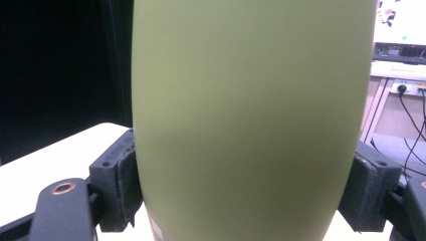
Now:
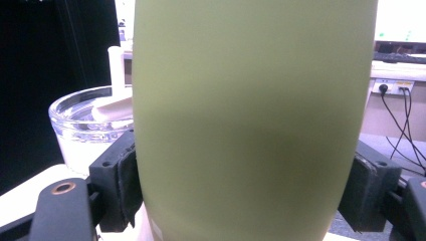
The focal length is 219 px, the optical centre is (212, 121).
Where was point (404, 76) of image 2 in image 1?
[423, 77]
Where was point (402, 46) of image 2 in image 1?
[425, 50]
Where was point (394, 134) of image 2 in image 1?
[411, 135]
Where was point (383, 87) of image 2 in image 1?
[401, 88]
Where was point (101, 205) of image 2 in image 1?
on the gripper
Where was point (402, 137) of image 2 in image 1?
[419, 138]
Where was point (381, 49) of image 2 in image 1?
[403, 52]
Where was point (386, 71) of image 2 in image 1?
[405, 72]
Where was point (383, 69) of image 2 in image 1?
[402, 70]
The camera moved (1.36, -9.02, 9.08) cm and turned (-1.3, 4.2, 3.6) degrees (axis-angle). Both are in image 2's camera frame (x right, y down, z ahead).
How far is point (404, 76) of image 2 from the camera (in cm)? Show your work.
Same point in image 1: (423, 77)
Lens distortion: small
With the camera's turn undone = (423, 77) rotated by (1.3, -4.2, -3.6) degrees = (392, 63)
Parallax in y = 63 − 76 = -13 px
Pixels from centre = 63 − 121 = -58 px
Depth = (focal length × move down − pixels from centre × move ahead) / parallax = (219 × (-9.02) − (-58) × 9.08) / (-13) = (-1975.38 − (-526.64)) / (-13) = -1448.74 / (-13) = 111.4 cm
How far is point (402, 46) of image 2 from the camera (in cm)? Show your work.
Same point in image 1: (425, 50)
Lens distortion: small
With the camera's turn undone = (425, 50) rotated by (1.3, -4.2, -3.6) degrees = (393, 37)
Parallax in x = 393 − 402 = -9 px, too small to triangulate
Depth by eye ≈ 137.3 cm
